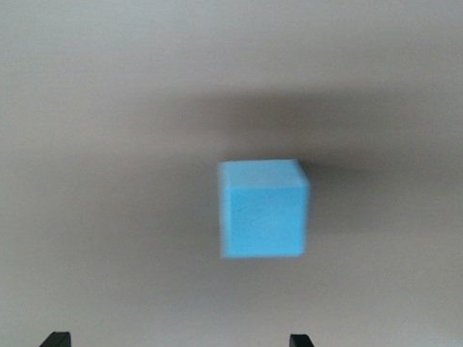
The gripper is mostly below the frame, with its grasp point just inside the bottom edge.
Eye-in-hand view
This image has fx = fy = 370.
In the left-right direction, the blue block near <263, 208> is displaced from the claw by 4.8 centimetres right.
